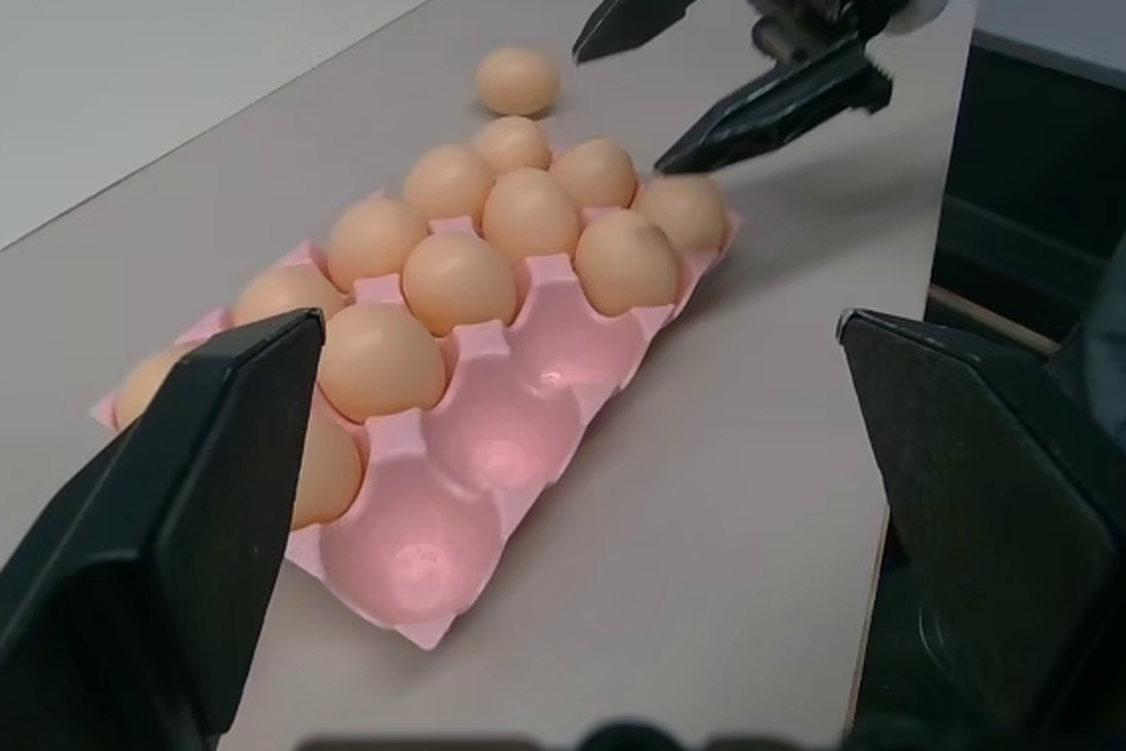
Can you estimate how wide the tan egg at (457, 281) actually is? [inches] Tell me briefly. The tan egg at (457, 281): about 1.5 in.
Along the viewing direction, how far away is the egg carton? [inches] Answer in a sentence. It's 9.4 in away.
